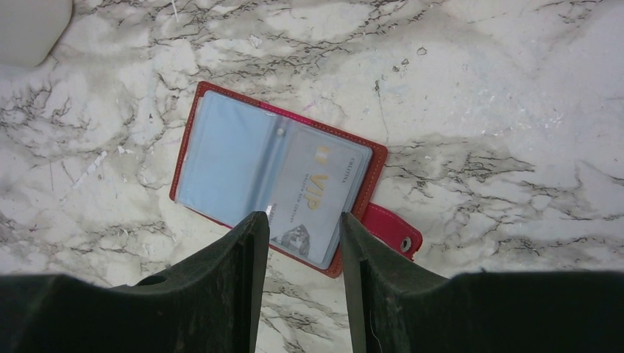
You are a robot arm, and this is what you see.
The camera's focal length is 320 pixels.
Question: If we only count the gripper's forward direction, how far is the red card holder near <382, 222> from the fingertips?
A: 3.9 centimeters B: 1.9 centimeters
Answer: A

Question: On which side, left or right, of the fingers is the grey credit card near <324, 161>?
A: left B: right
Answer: B

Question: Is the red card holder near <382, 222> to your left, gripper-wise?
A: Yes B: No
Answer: B

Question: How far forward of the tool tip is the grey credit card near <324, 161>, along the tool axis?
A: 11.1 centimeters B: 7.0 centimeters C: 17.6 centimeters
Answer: B

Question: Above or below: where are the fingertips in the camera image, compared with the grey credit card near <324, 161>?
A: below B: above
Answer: A

